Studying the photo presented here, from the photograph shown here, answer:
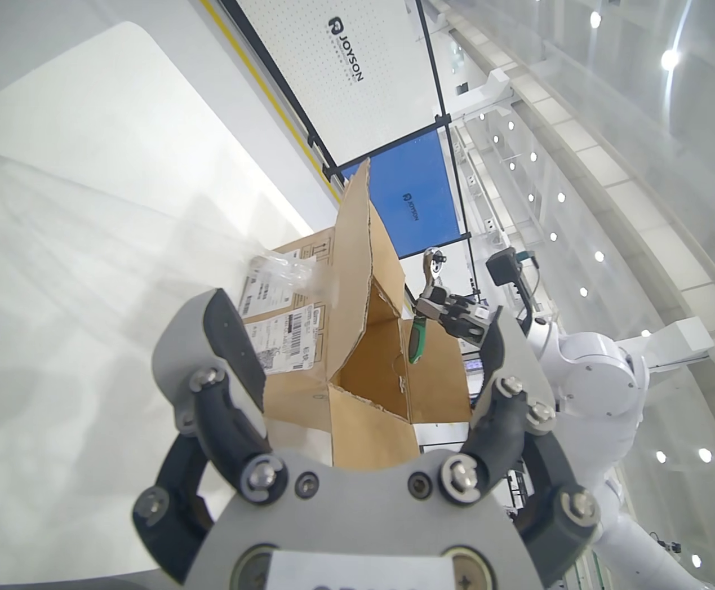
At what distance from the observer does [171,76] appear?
37.7 cm

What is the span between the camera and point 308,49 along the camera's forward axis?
176.7cm

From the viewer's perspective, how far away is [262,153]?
1.65m

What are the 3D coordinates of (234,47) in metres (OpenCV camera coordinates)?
(-0.784, -1.570, 1.631)

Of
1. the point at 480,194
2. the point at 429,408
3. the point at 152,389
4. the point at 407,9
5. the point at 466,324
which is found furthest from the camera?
the point at 480,194

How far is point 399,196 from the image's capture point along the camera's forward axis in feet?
8.84

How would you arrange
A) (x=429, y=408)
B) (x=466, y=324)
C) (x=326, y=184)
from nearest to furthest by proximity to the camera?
(x=466, y=324) → (x=429, y=408) → (x=326, y=184)

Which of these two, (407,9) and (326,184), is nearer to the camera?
(407,9)

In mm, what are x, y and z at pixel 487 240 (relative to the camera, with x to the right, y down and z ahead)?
(2940, -1228, 6012)

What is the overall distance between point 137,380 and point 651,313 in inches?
234.24

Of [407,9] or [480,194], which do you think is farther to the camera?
[480,194]

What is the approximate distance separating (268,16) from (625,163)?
5.49m

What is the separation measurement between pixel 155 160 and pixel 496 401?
0.43 m

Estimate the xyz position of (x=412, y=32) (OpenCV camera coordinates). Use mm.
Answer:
(355, -1725, 1668)

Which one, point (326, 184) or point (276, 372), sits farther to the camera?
point (326, 184)

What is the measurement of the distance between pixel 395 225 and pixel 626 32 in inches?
177.89

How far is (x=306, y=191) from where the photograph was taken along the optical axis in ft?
6.78

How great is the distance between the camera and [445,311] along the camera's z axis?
38.9 cm

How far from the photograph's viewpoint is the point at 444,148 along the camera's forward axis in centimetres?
227.5

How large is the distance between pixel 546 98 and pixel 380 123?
5.19m

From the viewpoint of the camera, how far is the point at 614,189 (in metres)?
4.15

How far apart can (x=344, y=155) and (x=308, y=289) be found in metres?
2.39

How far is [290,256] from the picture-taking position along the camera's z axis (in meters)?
0.40
